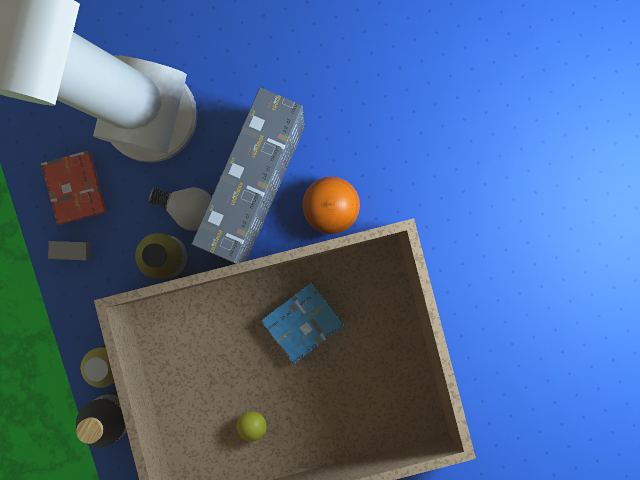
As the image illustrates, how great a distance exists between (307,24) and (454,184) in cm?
29.4

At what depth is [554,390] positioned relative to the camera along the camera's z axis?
7.027 feet

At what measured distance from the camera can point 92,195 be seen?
6.951 feet

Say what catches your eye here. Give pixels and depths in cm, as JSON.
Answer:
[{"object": "box", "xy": [251, 177], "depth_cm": 186.6}, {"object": "block", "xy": [69, 250], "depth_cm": 210.7}]

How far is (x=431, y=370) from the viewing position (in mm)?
2139

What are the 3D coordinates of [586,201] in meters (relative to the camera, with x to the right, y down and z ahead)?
(0.360, -0.052, 2.148)

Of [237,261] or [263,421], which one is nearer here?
[237,261]

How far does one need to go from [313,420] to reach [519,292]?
32.7 cm

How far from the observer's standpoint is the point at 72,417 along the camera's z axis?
10.035 ft

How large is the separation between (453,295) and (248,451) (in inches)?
13.64

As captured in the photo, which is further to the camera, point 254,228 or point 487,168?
point 487,168

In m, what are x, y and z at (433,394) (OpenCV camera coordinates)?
(0.153, 0.208, 2.138)

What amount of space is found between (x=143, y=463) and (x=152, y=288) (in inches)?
8.32

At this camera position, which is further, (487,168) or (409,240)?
(487,168)

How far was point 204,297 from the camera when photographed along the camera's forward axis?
7.024 ft

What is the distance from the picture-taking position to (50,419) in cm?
305.8

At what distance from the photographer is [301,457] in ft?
7.009

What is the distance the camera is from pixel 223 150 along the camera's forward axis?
84.58 inches
